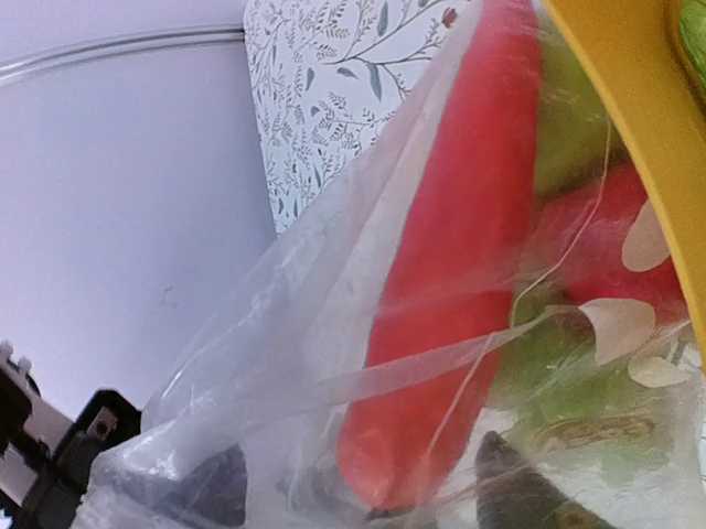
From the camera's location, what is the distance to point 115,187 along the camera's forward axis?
531mm

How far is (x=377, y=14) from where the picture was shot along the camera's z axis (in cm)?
26.6

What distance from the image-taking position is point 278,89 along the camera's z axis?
0.475 m

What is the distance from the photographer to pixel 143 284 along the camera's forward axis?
0.569 metres

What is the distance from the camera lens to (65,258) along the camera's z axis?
49.5cm

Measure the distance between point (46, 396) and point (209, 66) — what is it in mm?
661

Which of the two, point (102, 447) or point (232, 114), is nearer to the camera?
point (102, 447)

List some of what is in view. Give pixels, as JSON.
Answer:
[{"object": "zip-top bag", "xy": [331, 331]}, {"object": "carrot", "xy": [463, 243]}]

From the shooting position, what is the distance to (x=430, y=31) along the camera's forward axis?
8.93 inches

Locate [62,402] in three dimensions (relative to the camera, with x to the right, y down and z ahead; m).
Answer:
(-0.517, 0.248, 0.492)

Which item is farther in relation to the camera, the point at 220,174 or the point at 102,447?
the point at 220,174

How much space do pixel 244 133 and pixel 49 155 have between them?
0.356 m

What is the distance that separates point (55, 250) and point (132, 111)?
10.56 inches

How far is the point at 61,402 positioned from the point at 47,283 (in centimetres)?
21.3

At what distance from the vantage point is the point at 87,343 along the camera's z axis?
521 millimetres

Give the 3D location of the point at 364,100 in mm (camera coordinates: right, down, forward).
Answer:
(9, -145, 317)

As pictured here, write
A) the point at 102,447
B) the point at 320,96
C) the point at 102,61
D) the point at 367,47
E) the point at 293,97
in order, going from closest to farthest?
the point at 102,447 < the point at 367,47 < the point at 320,96 < the point at 293,97 < the point at 102,61

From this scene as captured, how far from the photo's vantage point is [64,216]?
0.489 m
